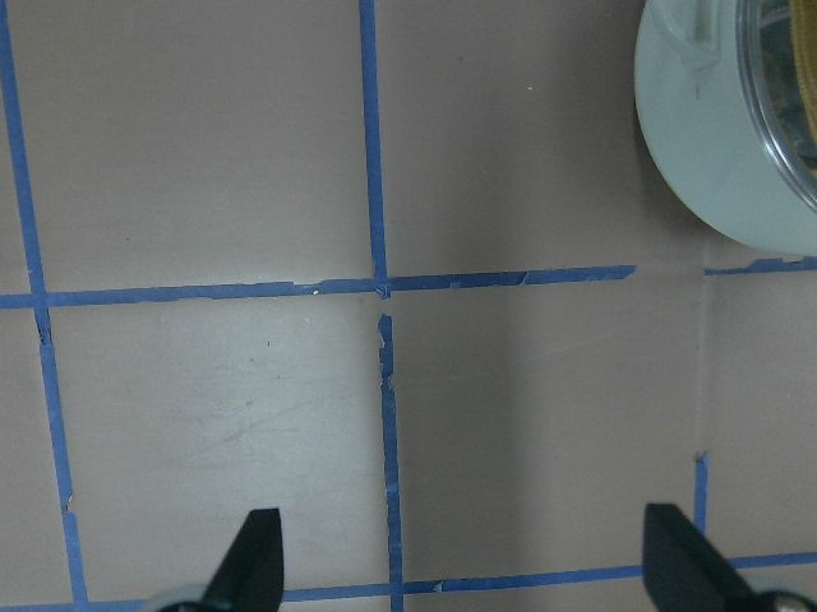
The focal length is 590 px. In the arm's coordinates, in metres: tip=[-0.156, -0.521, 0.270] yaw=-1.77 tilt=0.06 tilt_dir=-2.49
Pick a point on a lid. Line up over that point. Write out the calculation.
Lid: at (787, 79)
Spot straight below the gripper: (412, 333)
Gap right in the image ~ 0.179 m
Gap up in the image ~ 0.147 m
Image right, in the arm's axes = (cos(yaw), sin(yaw)) = (cos(-1.77), sin(-1.77)) = (-0.198, -0.980)
Image up, in the arm's axes = (-sin(yaw), cos(yaw)) = (0.980, -0.198)
Move = gap right * image right + gap up * image up = 0.179 * (-0.198, -0.980) + 0.147 * (0.980, -0.198) = (0.109, -0.205) m
Target = tip + move = (-0.156, -0.521) + (0.109, -0.205) = (-0.047, -0.726) m
Length of the move = sqrt(0.109**2 + (-0.205)**2) = 0.232 m
Lined up before the move (within 0.02 m)? 0.232 >= 0.02, so no
